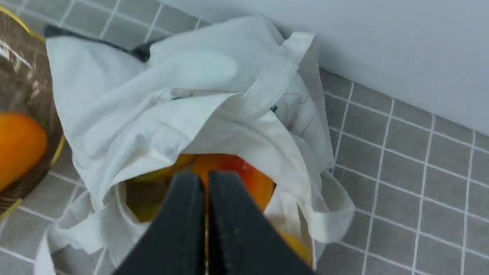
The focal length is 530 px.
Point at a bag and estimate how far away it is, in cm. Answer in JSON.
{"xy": [216, 97], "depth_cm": 40.4}
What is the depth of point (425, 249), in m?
0.551
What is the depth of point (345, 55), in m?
0.592
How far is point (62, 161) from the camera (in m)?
0.519
